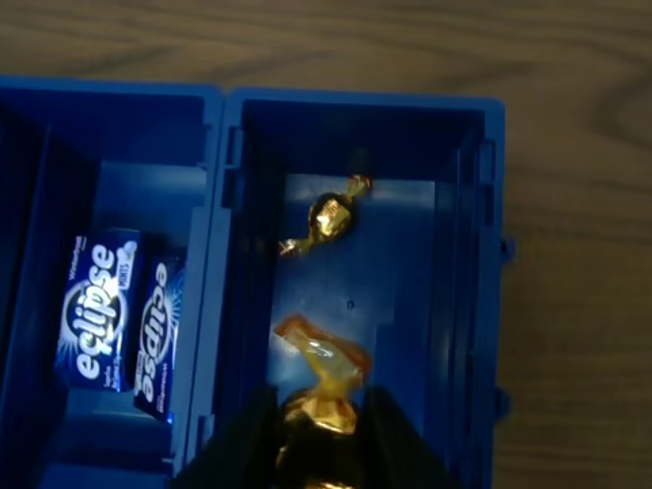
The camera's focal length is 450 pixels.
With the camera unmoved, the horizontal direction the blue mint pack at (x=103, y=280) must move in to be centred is right.
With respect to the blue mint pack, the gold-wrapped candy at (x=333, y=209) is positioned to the right in the frame.
